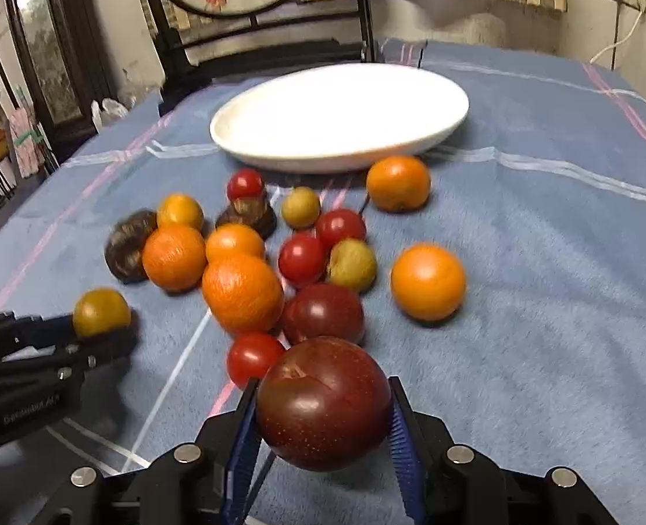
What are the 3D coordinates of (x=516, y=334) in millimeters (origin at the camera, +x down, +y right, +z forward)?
(34, 98, 160)

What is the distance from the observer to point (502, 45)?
875 mm

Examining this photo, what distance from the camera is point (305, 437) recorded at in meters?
0.090

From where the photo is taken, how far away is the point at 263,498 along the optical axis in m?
0.123

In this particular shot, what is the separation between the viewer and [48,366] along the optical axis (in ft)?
0.397

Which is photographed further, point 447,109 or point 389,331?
point 447,109

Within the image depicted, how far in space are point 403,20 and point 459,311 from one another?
1.116 meters

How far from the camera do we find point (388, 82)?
390 millimetres

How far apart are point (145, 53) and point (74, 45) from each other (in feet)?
1.132

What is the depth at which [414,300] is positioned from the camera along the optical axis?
164 mm

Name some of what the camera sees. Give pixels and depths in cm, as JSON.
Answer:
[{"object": "blue cloth", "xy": [585, 307], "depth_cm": 15.9}, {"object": "dark red plum", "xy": [324, 403], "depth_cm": 9.2}, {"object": "cherry tomato", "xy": [255, 360], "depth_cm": 15.0}, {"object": "white dish", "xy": [341, 118], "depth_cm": 35.6}]

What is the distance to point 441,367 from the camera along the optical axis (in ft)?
0.515

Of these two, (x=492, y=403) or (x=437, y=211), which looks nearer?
(x=492, y=403)

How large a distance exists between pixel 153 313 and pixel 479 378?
195mm

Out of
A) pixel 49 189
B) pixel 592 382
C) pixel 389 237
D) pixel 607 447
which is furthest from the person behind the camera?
pixel 49 189

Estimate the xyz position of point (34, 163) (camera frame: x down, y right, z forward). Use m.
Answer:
(-0.588, -1.563, 1.429)

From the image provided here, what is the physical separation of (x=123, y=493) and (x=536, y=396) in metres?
0.164

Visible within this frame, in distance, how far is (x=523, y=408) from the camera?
133 mm
